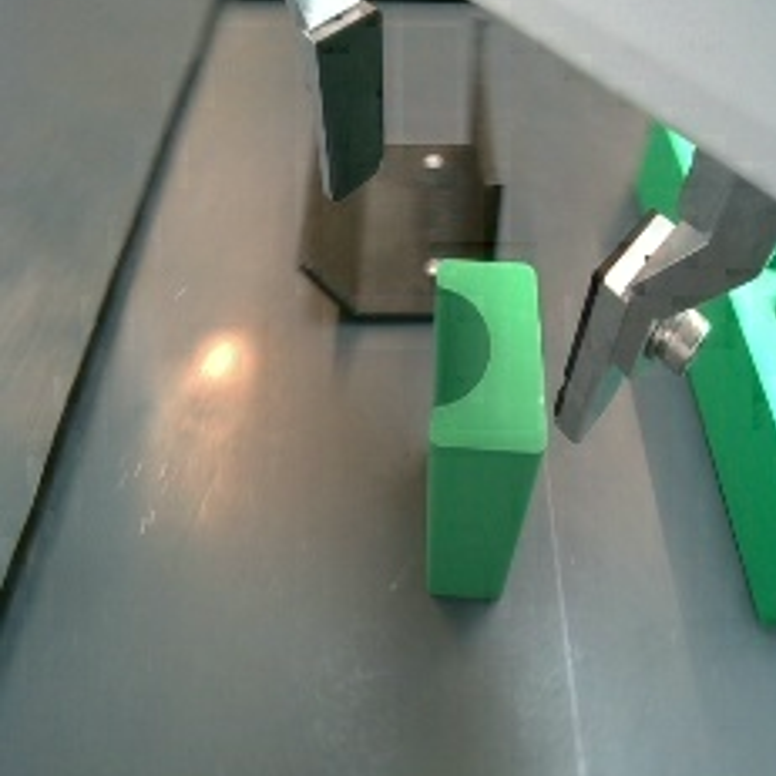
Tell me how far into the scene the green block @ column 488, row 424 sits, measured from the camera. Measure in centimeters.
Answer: 15.9 cm
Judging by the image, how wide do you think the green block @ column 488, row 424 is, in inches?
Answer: 1.4 in
